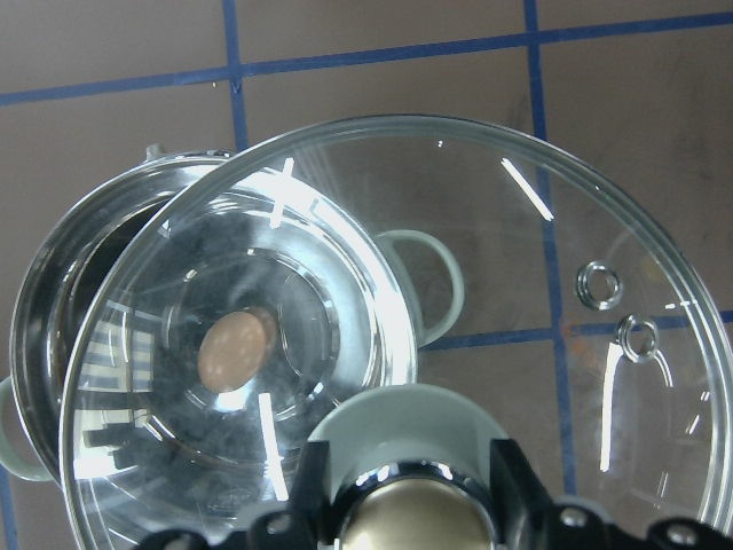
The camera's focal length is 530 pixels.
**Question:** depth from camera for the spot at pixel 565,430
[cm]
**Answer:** That's 43.5 cm.

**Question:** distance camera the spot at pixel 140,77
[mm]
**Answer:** The depth is 430 mm.

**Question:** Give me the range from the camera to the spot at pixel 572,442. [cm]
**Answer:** About 43.5 cm.

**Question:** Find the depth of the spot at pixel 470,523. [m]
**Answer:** Close to 0.126 m.

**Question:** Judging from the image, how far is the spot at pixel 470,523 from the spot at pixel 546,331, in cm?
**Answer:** I get 32.9 cm.

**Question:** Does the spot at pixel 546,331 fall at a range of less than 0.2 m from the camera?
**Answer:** no

